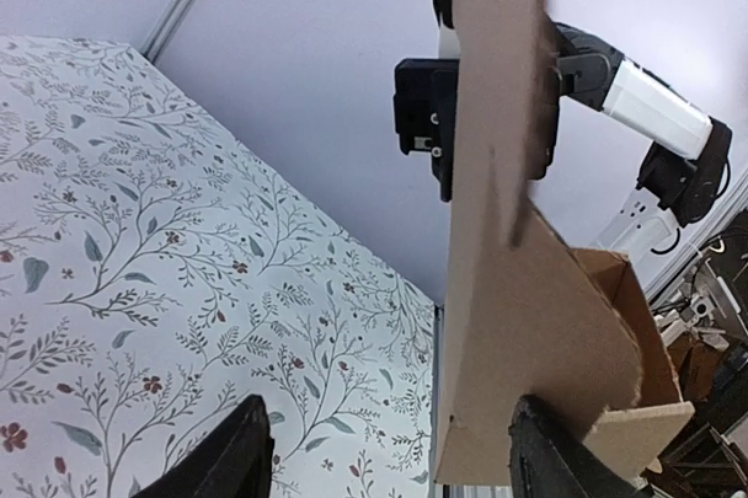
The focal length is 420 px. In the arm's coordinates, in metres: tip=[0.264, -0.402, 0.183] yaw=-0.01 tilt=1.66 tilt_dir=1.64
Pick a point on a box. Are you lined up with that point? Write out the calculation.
Box: pixel (548, 320)
Where the gripper would land if it went straight down: (391, 420)
Offset right in the image ≈ 0.006 m
Offset up in the image ≈ -0.002 m
Image right, in the arm's axes = (cos(yaw), sin(yaw)) = (cos(-0.01), sin(-0.01)) = (1.000, -0.010)
Image up, in the arm's axes = (-sin(yaw), cos(yaw)) = (0.010, 1.000)
Move = offset right × image right + offset up × image up = 0.006 × (1.000, -0.010) + (-0.002) × (0.010, 1.000) = (0.006, -0.002) m
New position = tip + move = (0.264, -0.402) + (0.006, -0.002) = (0.270, -0.404) m
Distance to move = √(0.006² + (-0.002)²) = 0.006 m
Lined up (within 0.02 m)? 0.006 < 0.02, so yes
